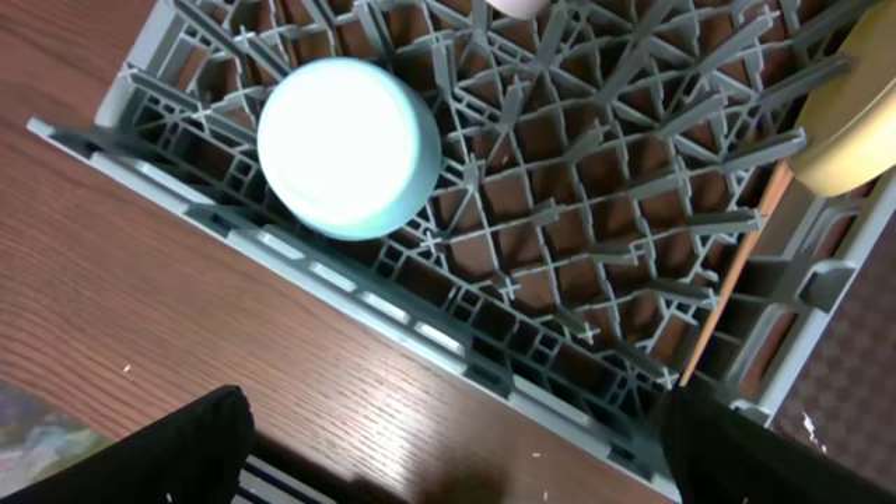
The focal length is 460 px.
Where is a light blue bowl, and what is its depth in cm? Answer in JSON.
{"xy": [352, 146], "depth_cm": 26.6}
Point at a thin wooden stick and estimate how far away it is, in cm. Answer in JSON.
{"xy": [730, 280], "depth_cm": 33.1}
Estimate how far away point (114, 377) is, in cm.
37.0
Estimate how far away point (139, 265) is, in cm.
36.8
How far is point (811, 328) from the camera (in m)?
0.258
